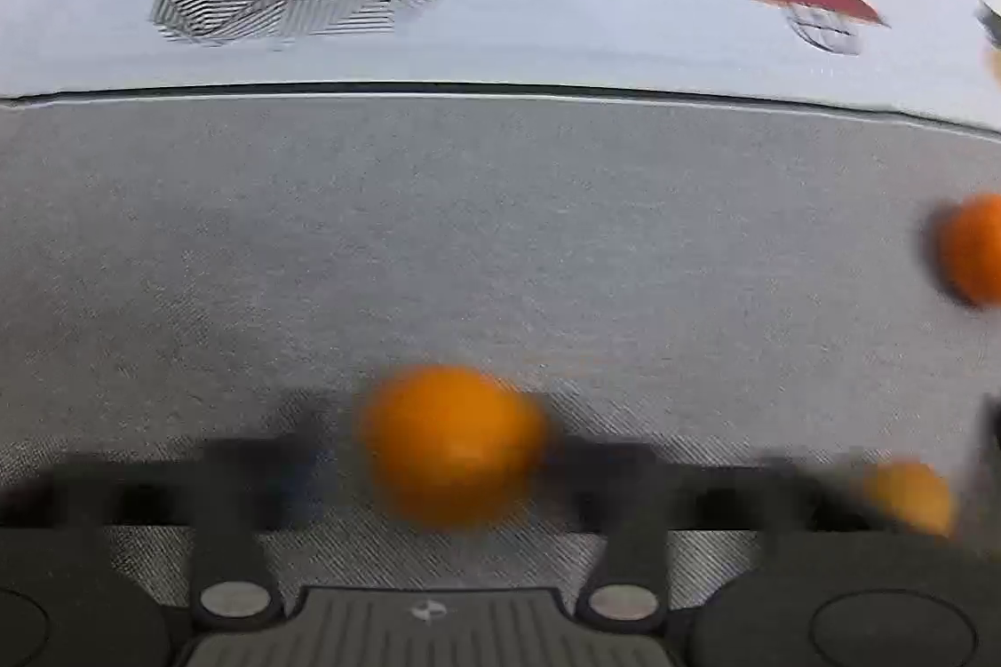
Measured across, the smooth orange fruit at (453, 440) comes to 1.4 inches.
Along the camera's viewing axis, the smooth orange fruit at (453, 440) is 4.9 inches out.
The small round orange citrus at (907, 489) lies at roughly 5.1 inches from the camera.
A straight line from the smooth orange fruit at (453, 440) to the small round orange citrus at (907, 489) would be 4.7 inches long.
